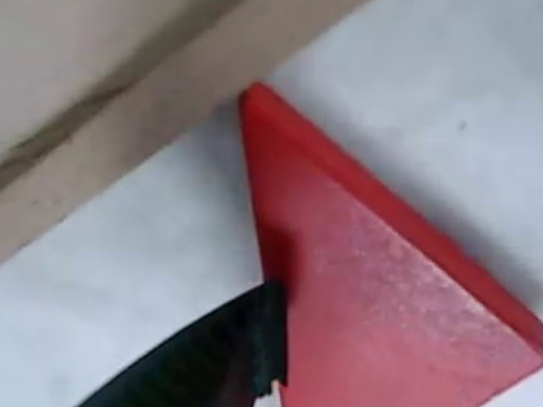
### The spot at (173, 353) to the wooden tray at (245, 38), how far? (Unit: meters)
Approx. 0.052 m.

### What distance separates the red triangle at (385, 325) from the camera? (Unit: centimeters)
Approx. 12.9 cm.

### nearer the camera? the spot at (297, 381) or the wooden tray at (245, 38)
The wooden tray at (245, 38).

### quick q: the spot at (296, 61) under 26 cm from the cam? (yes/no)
Yes.

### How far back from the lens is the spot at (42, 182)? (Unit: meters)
Approx. 0.134 m.

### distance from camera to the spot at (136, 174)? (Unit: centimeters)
Approx. 13.7 cm.

